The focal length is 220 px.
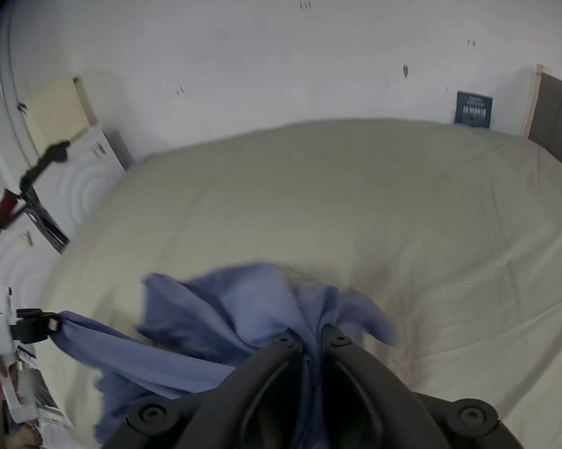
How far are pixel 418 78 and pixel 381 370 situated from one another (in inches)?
36.48

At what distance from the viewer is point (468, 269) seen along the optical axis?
230 millimetres

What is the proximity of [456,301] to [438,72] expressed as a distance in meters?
0.829

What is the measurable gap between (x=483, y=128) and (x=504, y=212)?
2.152 ft

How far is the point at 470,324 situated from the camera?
7.14 inches

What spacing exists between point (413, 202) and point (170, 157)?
1006mm

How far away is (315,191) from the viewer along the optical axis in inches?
17.50

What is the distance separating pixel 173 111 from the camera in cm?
95.7

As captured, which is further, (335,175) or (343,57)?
(343,57)

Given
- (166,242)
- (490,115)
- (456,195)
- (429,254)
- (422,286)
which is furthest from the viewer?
(490,115)

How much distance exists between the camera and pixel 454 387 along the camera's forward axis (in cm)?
14.2

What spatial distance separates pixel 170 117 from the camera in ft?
3.225

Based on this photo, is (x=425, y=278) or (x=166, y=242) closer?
(x=425, y=278)

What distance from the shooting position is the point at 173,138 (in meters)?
1.074

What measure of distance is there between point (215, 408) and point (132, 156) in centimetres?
164.8

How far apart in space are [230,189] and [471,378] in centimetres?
59.1

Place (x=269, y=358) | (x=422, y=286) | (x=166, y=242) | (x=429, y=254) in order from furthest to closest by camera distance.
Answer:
(x=166, y=242) → (x=429, y=254) → (x=422, y=286) → (x=269, y=358)

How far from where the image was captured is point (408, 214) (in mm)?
333

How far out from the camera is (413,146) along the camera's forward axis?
0.495 meters

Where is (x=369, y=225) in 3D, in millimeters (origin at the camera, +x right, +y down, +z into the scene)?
(146, 1, 341)

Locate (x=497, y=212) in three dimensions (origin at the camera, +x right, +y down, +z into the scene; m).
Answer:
(0.403, -0.030, 0.269)

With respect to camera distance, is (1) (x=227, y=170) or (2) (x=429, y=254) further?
(1) (x=227, y=170)

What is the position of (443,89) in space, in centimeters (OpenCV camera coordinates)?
(59.2, -54.1, 57.2)
